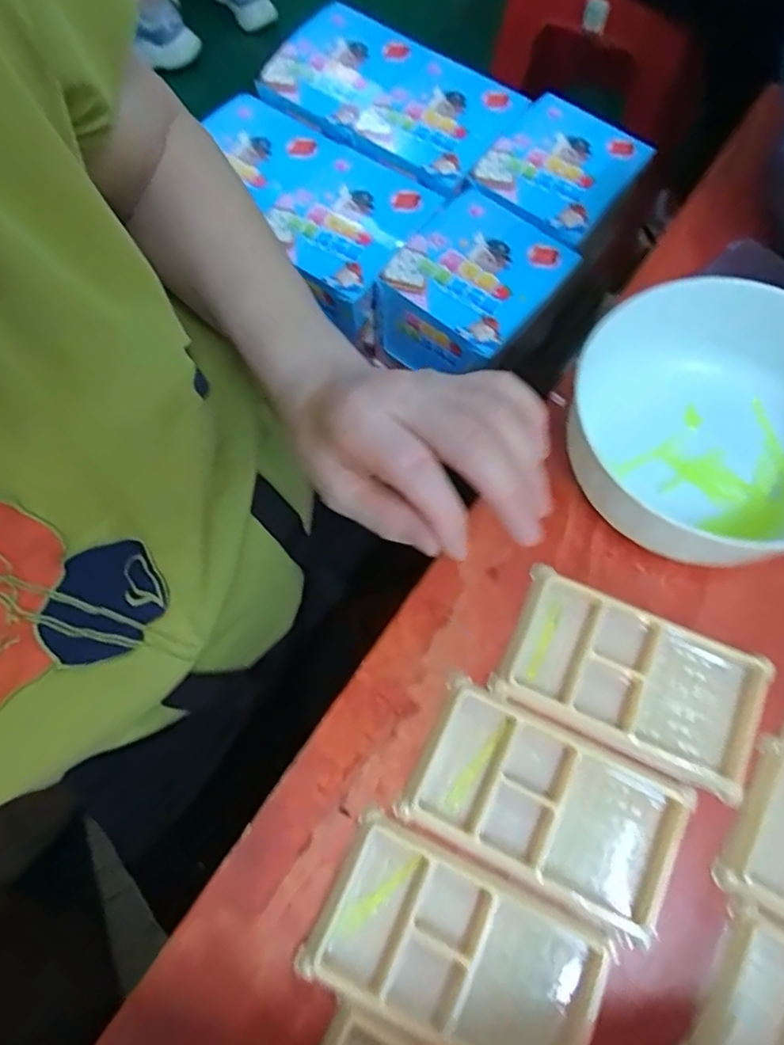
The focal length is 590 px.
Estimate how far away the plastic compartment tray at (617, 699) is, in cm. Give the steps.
Opposite edges: (512, 634), (755, 737)
Real size ≈ 14.5 cm
Size in pixels = √((755 - 512)² + (737 - 634)²) = 264 px
Distance from the camera = focal length · real size / size in pixels = 590 · 14.5 / 264 = 32.4 cm
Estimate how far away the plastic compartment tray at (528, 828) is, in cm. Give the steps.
Opposite edges: (425, 748), (672, 872)
Real size ≈ 14.7 cm
Size in pixels = √((672 - 425)² + (872 - 748)²) = 276 px
Distance from the camera = focal length · real size / size in pixels = 590 · 14.7 / 276 = 31.4 cm
